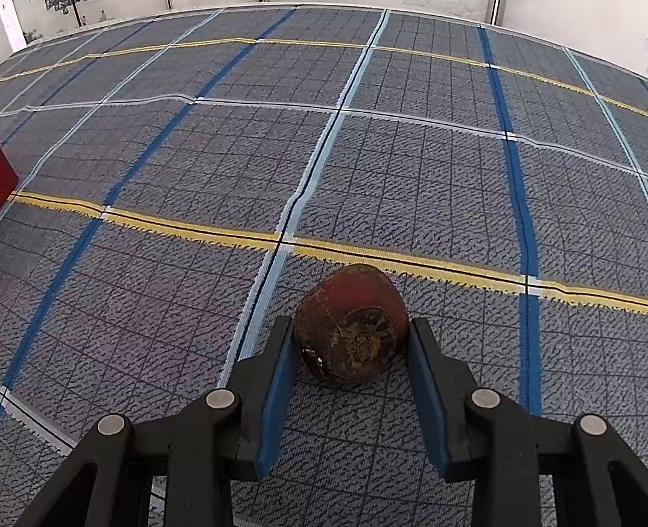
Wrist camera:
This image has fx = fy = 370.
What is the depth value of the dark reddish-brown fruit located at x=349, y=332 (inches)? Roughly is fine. Approximately 4 in
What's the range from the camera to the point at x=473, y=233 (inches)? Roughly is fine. Approximately 6 in
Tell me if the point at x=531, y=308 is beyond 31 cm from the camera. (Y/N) N
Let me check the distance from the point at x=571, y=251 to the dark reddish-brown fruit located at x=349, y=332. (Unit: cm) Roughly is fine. Approximately 12 cm
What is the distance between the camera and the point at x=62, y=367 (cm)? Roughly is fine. Approximately 12 cm
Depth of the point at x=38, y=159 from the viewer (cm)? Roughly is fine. Approximately 21 cm
